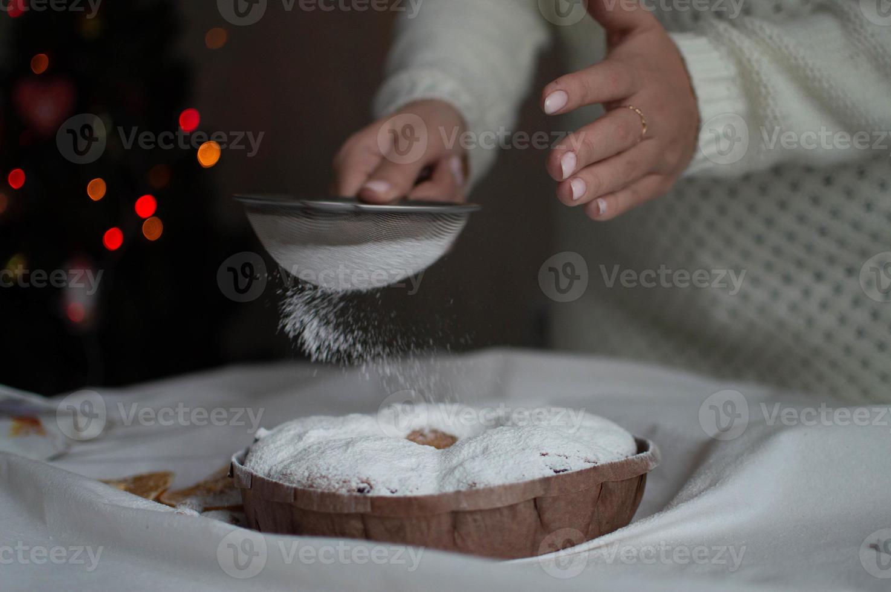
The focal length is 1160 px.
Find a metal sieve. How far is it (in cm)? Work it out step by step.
Location: (353, 238)
Edge pixels: (257, 234), (453, 240)
Apparent size = sqrt((453 - 257)**2 + (240 - 234)**2) = 196 px
True size ~ 10.5 cm
Depth = focal length * true size / apparent size = 1160 * 10.5 / 196 = 62.1 cm
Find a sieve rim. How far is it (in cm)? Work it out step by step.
Location: (352, 204)
Edge pixels: (234, 197), (477, 209)
Apparent size = sqrt((477 - 234)**2 + (209 - 197)**2) = 243 px
True size ~ 12.4 cm
Depth = focal length * true size / apparent size = 1160 * 12.4 / 243 = 59.2 cm
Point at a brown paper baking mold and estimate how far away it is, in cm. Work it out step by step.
Location: (458, 513)
Edge pixels: (248, 516), (640, 502)
Apparent size = sqrt((640 - 248)**2 + (516 - 502)**2) = 392 px
True size ~ 17.3 cm
Depth = focal length * true size / apparent size = 1160 * 17.3 / 392 = 51.2 cm
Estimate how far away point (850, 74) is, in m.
0.706
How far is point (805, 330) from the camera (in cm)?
82.7
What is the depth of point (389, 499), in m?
0.500
